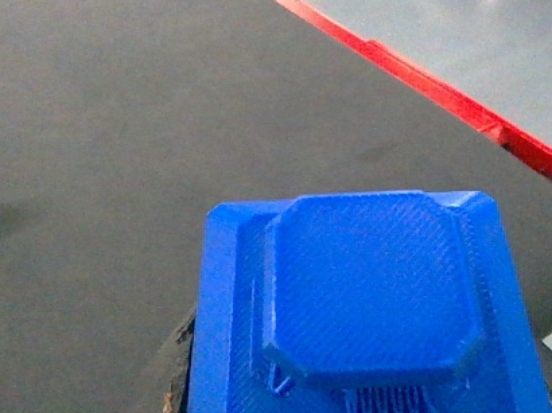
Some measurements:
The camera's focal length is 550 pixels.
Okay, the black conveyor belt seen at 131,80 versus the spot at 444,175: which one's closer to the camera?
The spot at 444,175.

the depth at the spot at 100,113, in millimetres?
615 millimetres.

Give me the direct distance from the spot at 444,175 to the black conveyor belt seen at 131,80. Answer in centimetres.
40.0 centimetres.

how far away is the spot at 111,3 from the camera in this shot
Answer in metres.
0.864 metres.

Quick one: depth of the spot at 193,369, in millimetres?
71 millimetres.

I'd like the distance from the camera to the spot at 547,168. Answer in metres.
0.488 metres.

